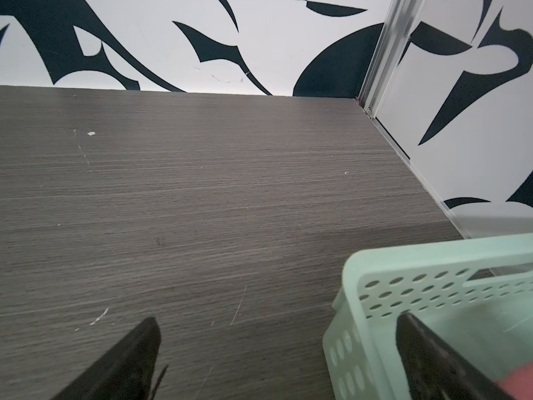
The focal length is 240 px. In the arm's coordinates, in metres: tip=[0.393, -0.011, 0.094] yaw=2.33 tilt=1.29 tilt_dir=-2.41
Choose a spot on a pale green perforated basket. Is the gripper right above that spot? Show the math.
Pale green perforated basket: at (504, 319)
Going straight down, the gripper lands at: (266, 377)
Gap right in the picture ≈ 0.187 m
Gap up in the picture ≈ 0.036 m
Picture right, in the arm's axes = (cos(yaw), sin(yaw)) = (cos(2.33), sin(2.33)) = (-0.688, 0.725)
Picture up, in the arm's axes = (-sin(yaw), cos(yaw)) = (-0.725, -0.688)
Move = gap right × picture right + gap up × picture up = 0.187 × (-0.688, 0.725) + 0.036 × (-0.725, -0.688) = (-0.155, 0.111) m
New position = tip + move = (0.393, -0.011) + (-0.155, 0.111) = (0.238, 0.100) m
Distance to move = √((-0.155)² + 0.111²) = 0.191 m
Lined up (within 0.02 m)? 0.191 ≥ 0.02, so no
